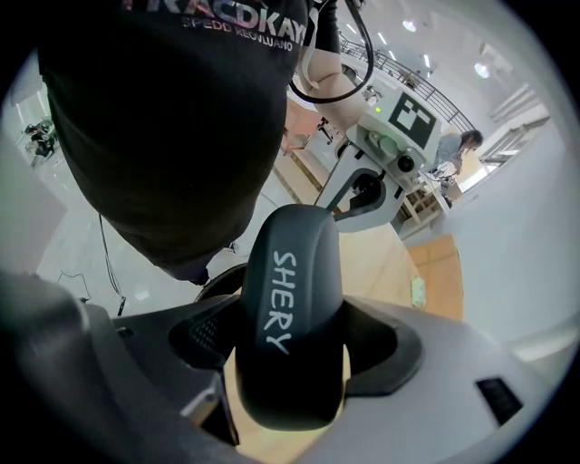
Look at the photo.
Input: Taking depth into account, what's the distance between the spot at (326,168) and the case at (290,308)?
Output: Approximately 190.6 centimetres
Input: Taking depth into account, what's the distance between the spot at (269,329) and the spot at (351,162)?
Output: Approximately 17.6 centimetres
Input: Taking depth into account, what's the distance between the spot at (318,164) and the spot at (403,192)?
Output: Approximately 175.8 centimetres
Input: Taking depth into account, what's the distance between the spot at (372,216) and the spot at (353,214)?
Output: Approximately 2.3 centimetres
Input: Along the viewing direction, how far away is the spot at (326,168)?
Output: Approximately 169.8 centimetres
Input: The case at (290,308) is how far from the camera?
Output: Approximately 8.0 centimetres
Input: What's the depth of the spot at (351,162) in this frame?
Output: Approximately 14.0 centimetres
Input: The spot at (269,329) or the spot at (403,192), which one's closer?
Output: The spot at (269,329)
